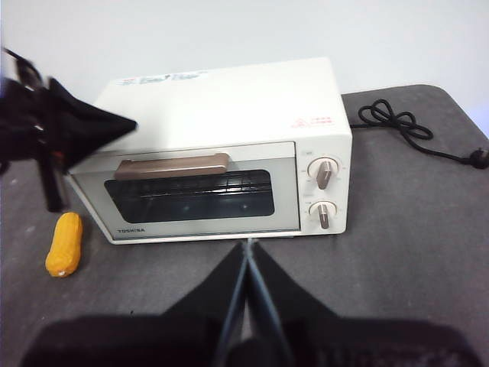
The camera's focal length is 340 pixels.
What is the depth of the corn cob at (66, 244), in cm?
51.0
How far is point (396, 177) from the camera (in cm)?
60.6
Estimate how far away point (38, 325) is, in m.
0.475
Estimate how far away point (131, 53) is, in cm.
75.5
